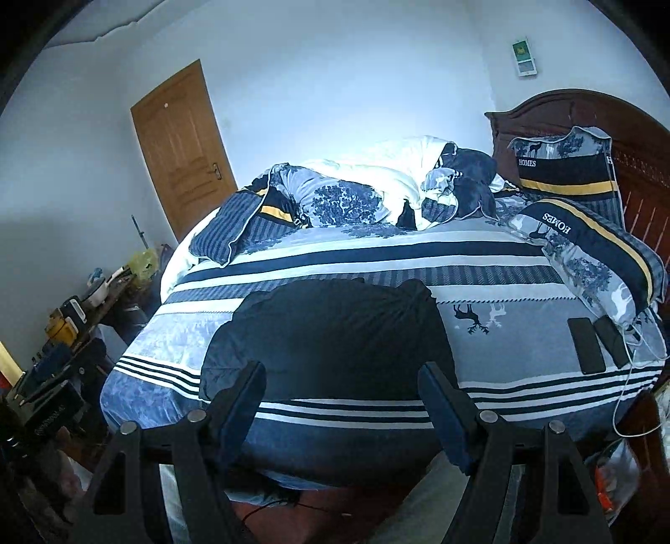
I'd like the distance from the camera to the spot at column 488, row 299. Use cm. 57.8 centimetres
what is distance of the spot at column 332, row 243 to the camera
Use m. 1.019 metres
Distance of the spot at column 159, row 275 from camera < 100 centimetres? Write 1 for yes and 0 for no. 0
